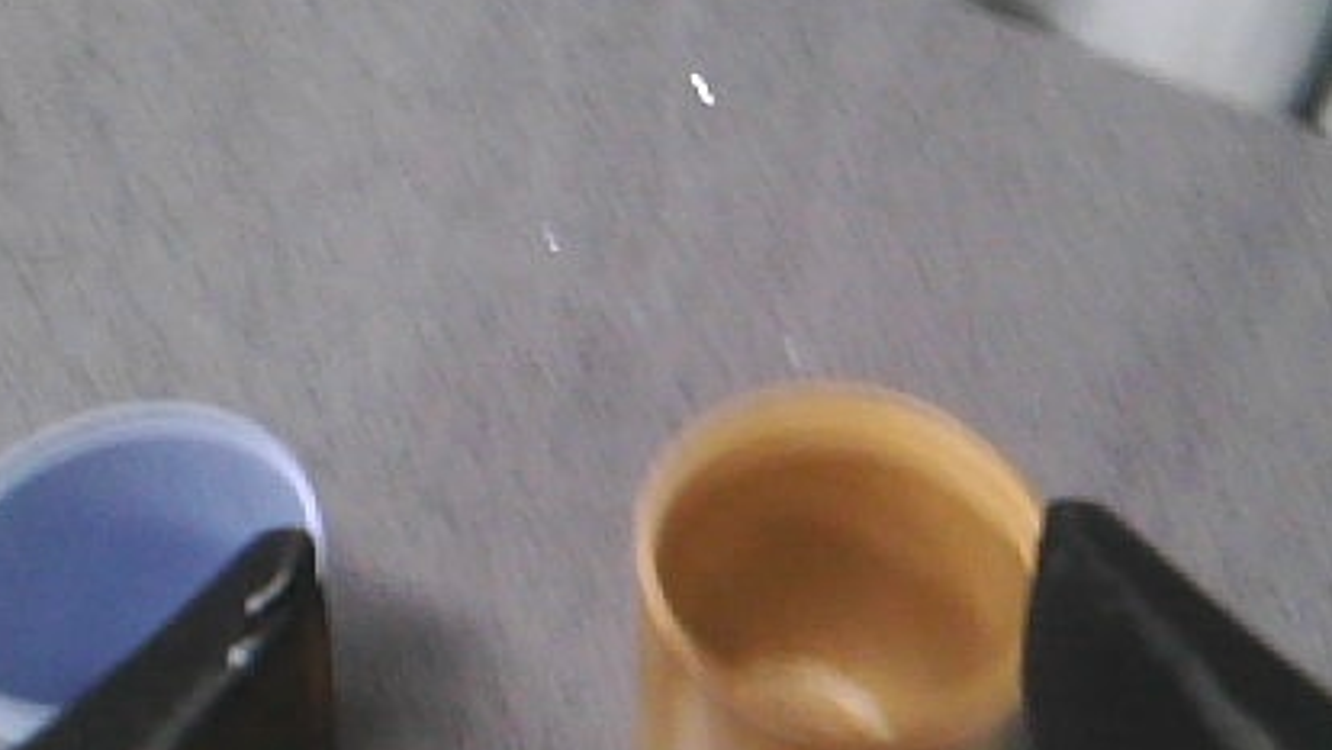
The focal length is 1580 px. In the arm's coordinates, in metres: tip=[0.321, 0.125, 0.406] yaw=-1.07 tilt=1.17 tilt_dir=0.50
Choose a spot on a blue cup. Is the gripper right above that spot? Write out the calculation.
Blue cup: at (104, 558)
Going straight down, the gripper lands: below the picture
Error right in the picture ~ -0.136 m
Error up in the picture ~ 0.147 m
Picture right, in the arm's axes = (cos(yaw), sin(yaw)) = (cos(-1.07), sin(-1.07)) = (0.480, -0.877)
Picture up, in the arm's axes = (-sin(yaw), cos(yaw)) = (0.877, 0.480)
Move = error right * picture right + error up * picture up = -0.136 * (0.480, -0.877) + 0.147 * (0.877, 0.480) = (0.064, 0.190) m
Target = tip + move = (0.321, 0.125) + (0.064, 0.190) = (0.385, 0.315) m
Length of the move = sqrt(0.064**2 + 0.190**2) = 0.200 m
Lined up (within 0.02 m)? 0.200 >= 0.02, so no
